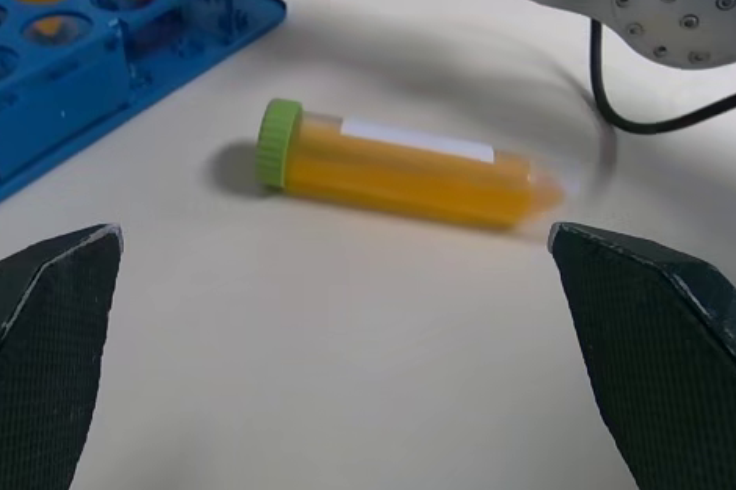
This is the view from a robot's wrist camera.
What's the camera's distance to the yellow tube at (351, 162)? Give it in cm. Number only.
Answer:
23.7
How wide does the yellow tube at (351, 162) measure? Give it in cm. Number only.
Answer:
3.2
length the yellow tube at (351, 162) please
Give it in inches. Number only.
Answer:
4.4
